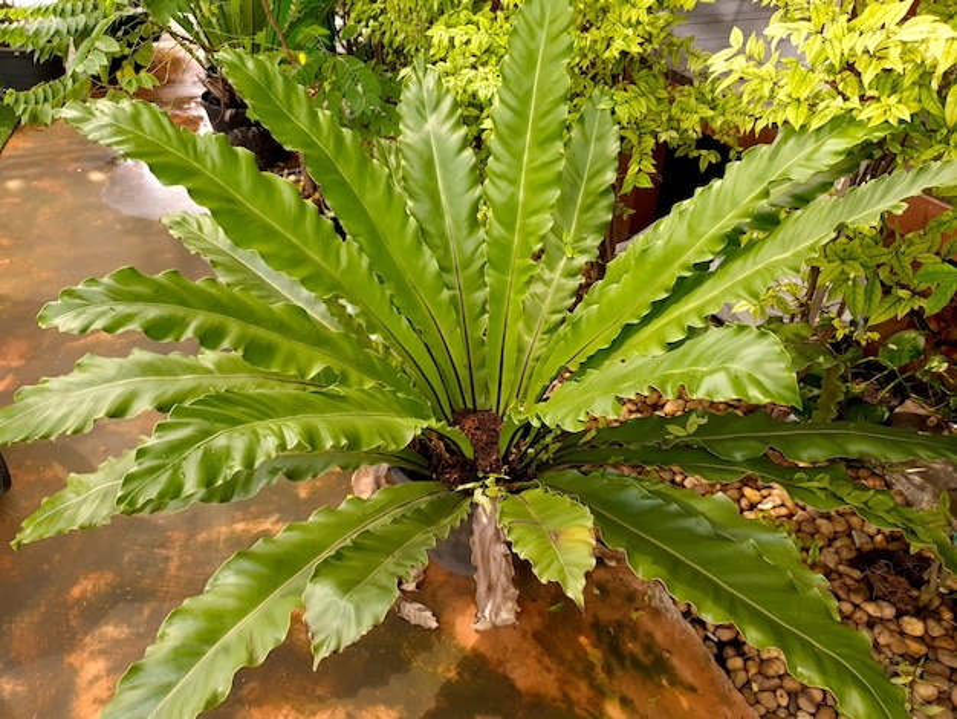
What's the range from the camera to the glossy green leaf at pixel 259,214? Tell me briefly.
The glossy green leaf at pixel 259,214 is at a depth of 1.30 m.
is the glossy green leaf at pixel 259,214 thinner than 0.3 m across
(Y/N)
Y.
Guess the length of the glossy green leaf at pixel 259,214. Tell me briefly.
The estimate for the length of the glossy green leaf at pixel 259,214 is 0.65 m.
